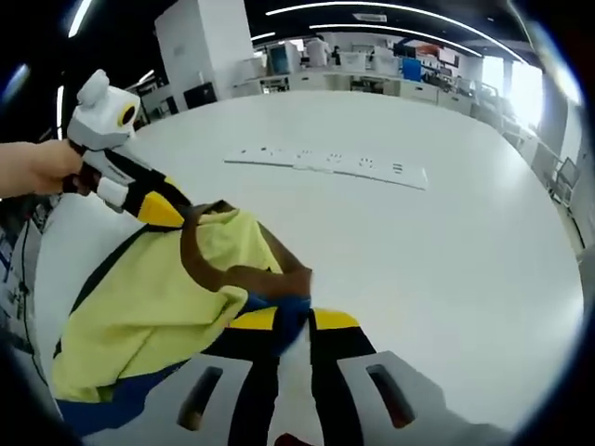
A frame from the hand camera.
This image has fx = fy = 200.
Give an estimate of the distance between the surface at (399,234) and the surface at (402,169). (Unit: cm)
around 11.3 centimeters

Distance of the surface at (414,95) from the lens (cm)?
around 130.6 centimeters

I'd like the distance from the camera to the surface at (399,234). (Unit: cm)
around 15.5 centimeters

How far is the surface at (230,93) from me, looking through this camera (cm)?
around 220.3 centimeters

Range to the surface at (152,280) (cm)?
around 13.8 centimeters

